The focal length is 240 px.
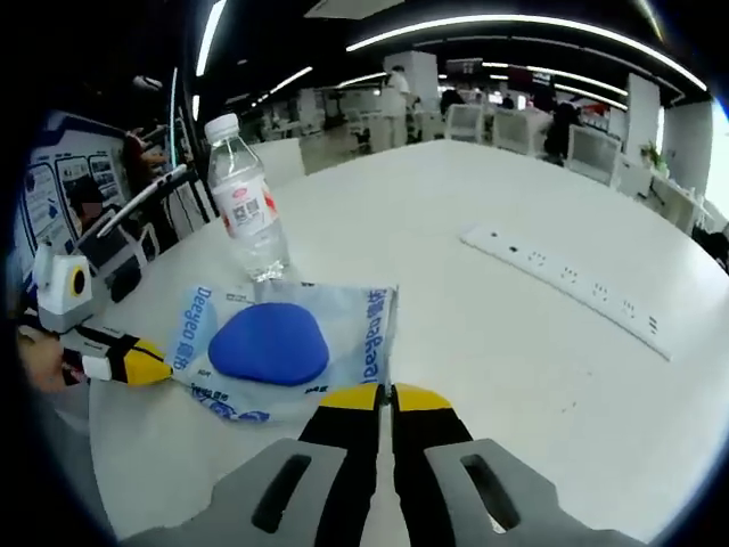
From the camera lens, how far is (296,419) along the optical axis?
129 millimetres

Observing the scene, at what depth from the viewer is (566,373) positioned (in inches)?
5.04

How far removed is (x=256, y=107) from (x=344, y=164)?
18.231ft

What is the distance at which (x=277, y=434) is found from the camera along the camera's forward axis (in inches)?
4.85

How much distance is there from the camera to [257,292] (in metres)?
0.214

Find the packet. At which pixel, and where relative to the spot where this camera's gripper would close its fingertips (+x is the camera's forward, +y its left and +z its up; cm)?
(355, 340), offset (4.1, 2.9, 1.0)

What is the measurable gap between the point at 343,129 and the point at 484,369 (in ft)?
17.618

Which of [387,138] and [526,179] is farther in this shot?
[387,138]

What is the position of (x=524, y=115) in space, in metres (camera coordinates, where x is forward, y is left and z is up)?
(1.403, -1.205, 1.352)

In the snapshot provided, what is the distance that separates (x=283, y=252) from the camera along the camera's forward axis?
242 millimetres

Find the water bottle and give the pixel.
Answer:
(247,213)

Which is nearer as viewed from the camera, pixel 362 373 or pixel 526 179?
pixel 362 373

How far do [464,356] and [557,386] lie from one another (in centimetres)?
7.7

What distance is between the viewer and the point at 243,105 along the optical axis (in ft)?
12.211

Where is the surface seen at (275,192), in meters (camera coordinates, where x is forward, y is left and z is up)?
(0.500, 0.245, 0.199)

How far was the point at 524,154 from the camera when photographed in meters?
1.626

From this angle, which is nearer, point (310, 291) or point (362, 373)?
point (362, 373)

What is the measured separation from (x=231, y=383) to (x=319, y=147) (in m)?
5.130

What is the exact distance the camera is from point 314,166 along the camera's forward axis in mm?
3525
